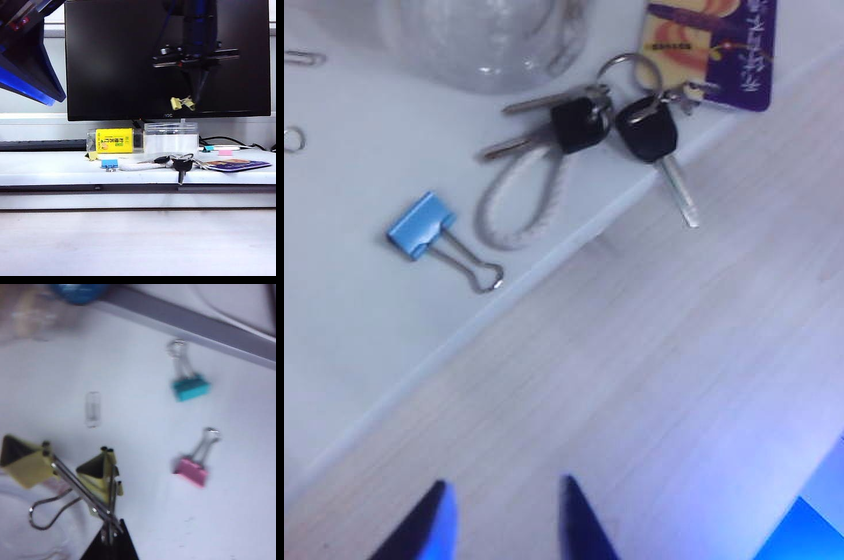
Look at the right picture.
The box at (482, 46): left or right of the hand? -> left
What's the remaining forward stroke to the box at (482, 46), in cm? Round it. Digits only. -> 22
